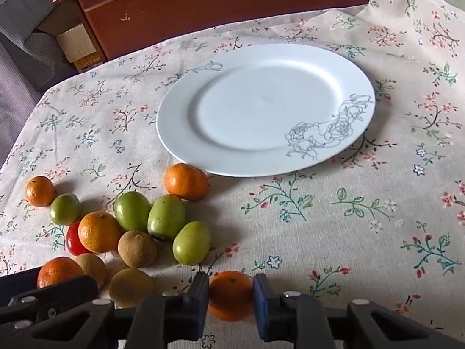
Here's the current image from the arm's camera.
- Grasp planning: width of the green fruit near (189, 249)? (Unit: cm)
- About 2.4 cm.
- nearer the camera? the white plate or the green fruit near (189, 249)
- The green fruit, by the look of it.
